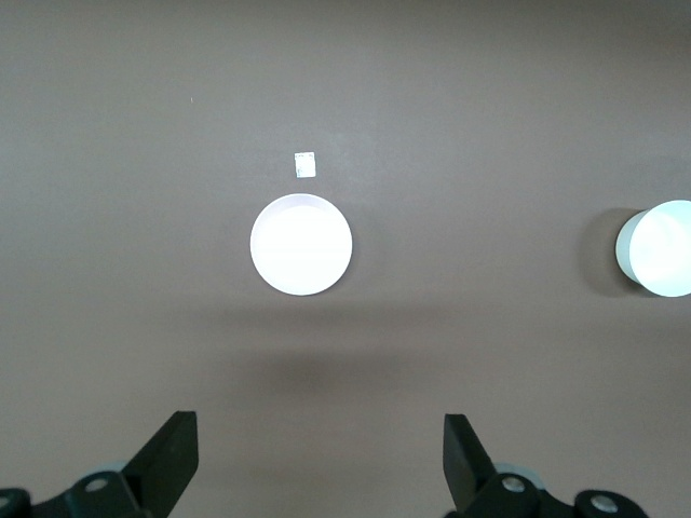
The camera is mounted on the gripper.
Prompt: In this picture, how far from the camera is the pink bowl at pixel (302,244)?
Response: Estimated at 0.531 metres.

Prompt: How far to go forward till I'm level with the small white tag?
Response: I'd say 0.377 metres.

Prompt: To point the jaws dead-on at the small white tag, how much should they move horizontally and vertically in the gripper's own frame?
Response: Shift it 0.043 metres to the left and 0.154 metres up.

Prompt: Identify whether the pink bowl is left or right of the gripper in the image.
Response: That's left.

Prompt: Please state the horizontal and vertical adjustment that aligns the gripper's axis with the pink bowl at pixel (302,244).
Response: To line the gripper up with the pink bowl at pixel (302,244) in its own frame, it should move 0.049 metres to the left and 0.054 metres up.

